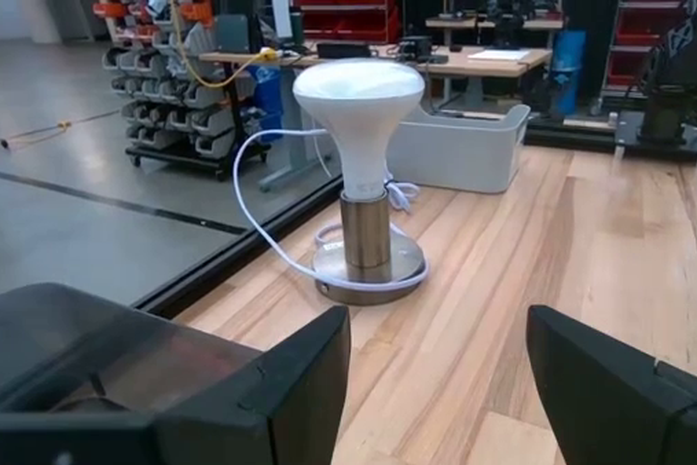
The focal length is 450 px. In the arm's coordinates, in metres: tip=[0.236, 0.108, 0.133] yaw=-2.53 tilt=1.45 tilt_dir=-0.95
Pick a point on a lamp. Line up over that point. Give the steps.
Lamp: at (358, 94)
Spot straight below the gripper: below the image
Offset right in the image: about -0.040 m
Offset up in the image: about 0.218 m
Image right, in the arm's axes = (cos(yaw), sin(yaw)) = (cos(-2.53), sin(-2.53)) = (-0.819, -0.574)
Image up, in the arm's axes = (-sin(yaw), cos(yaw)) = (0.574, -0.819)
Move = offset right * image right + offset up * image up = -0.040 * (-0.819, -0.574) + 0.218 * (0.574, -0.819) = (0.158, -0.156) m
New position = tip + move = (0.236, 0.108) + (0.158, -0.156) = (0.394, -0.048) m
Distance to move = sqrt(0.158^2 + (-0.156)^2) = 0.222 m
Lined up before the move (within 0.02 m)? 0.222 >= 0.02, so no
